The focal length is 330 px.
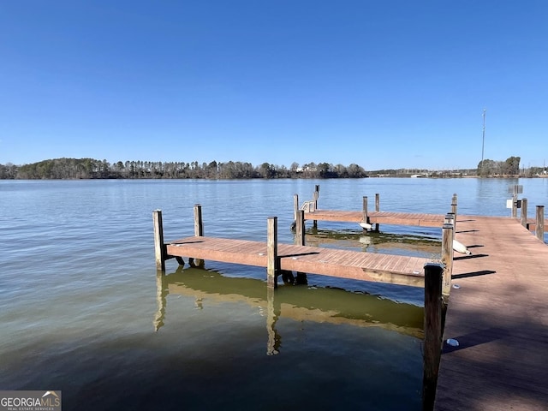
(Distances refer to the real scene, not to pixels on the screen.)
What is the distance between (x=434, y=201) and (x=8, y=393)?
144 ft

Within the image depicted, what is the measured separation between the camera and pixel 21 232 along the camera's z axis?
2019 cm

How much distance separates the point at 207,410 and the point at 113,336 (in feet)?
11.3

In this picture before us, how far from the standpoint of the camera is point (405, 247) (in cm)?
1652

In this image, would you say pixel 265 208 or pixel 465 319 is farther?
pixel 265 208

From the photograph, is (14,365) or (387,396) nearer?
(387,396)

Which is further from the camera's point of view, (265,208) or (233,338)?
(265,208)

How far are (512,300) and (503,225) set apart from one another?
1089cm

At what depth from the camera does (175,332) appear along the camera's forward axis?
741cm

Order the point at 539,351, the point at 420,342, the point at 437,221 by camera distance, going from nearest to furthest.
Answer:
the point at 539,351
the point at 420,342
the point at 437,221

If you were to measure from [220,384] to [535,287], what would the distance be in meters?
6.84

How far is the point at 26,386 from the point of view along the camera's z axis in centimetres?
548

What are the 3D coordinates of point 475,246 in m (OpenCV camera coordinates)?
(6.92, 1.40, 11.24)

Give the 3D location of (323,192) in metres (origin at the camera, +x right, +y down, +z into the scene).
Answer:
(10.25, -2.76, 68.19)

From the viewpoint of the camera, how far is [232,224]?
23.2 meters

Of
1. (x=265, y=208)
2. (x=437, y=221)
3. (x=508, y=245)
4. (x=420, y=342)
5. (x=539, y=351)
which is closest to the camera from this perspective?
(x=539, y=351)

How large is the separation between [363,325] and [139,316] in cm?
556

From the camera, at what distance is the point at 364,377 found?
18.6ft

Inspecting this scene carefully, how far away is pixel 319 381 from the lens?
5.58m

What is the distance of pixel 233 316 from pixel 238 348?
5.60 ft

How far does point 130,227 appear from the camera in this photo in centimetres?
2208

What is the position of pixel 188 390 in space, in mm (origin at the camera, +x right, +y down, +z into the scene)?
(-1385, 3000, 5324)

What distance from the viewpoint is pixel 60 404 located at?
5.07 metres
